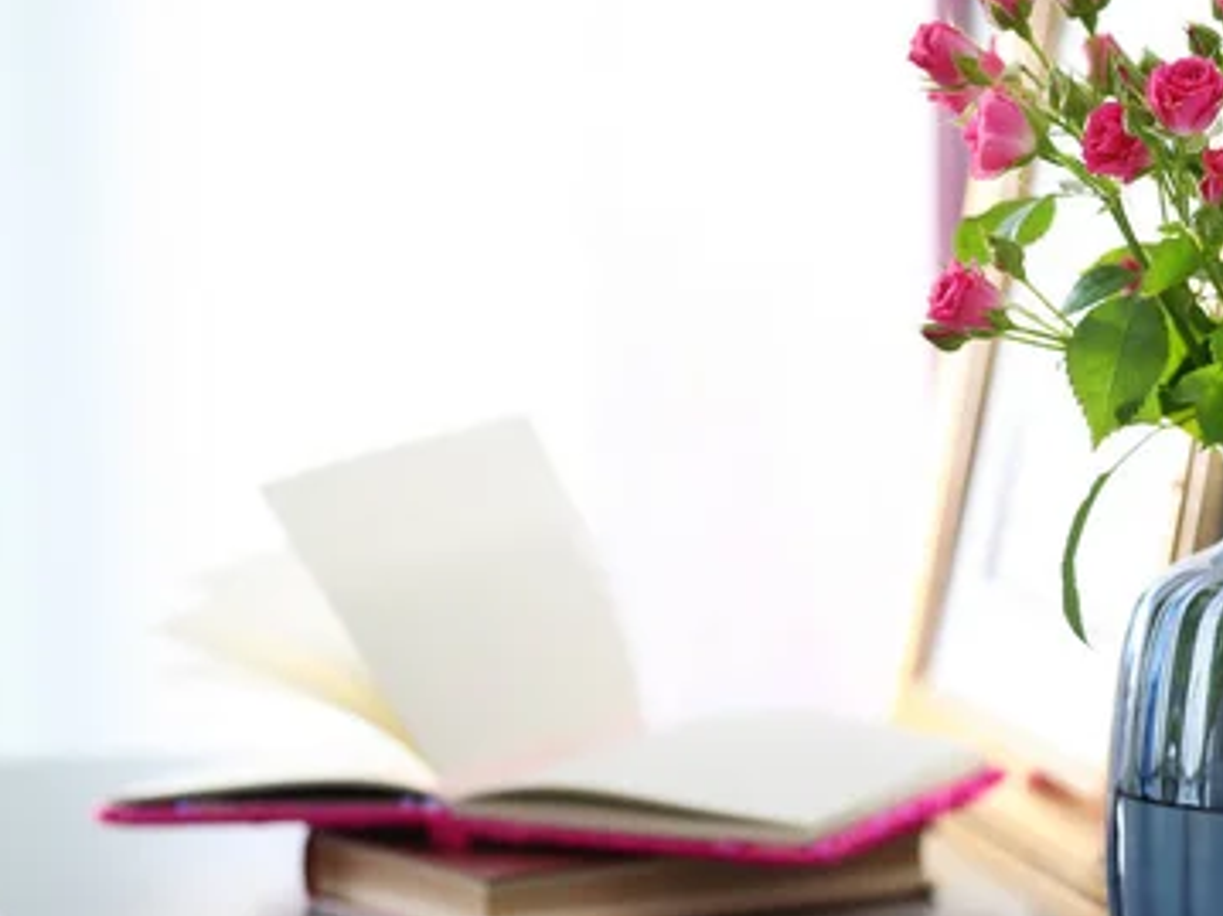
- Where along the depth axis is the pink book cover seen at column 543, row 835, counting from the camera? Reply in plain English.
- About 1.67 m from the camera.
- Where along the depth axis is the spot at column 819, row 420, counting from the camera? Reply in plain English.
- About 2.22 m from the camera.
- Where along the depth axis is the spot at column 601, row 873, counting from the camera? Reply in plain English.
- About 1.67 m from the camera.
